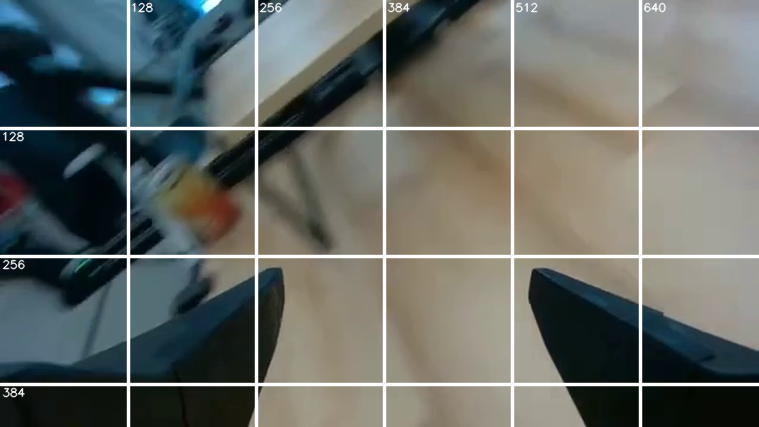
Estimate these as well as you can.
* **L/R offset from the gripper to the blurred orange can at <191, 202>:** Left: 9 inches
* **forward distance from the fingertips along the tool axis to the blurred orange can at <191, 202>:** 13 inches
